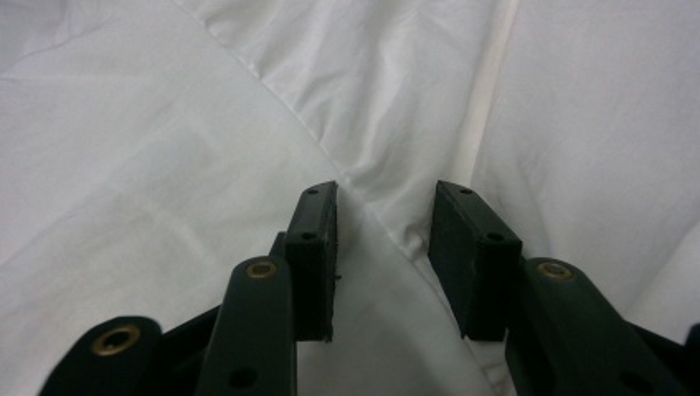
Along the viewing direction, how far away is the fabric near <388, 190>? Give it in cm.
Roughly 12.9 cm

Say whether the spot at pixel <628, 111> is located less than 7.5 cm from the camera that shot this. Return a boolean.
False

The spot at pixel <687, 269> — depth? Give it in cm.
Roughly 9.3 cm

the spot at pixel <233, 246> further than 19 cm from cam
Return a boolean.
False

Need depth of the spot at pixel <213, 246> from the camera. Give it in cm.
Roughly 14.4 cm

